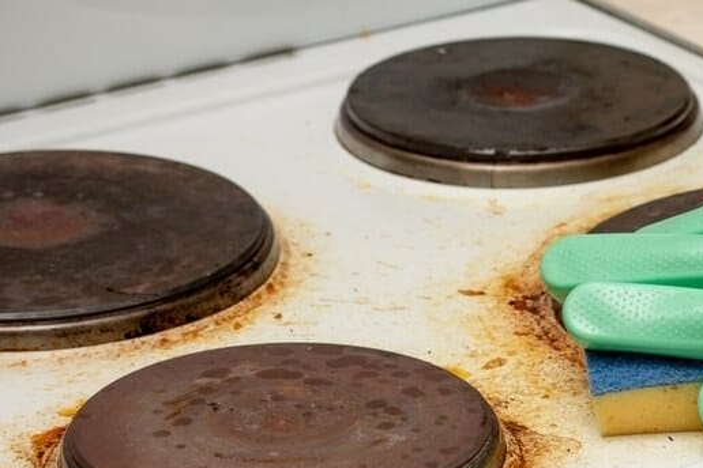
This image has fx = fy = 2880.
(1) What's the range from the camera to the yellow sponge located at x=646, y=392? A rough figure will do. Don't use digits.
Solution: ninety-nine centimetres
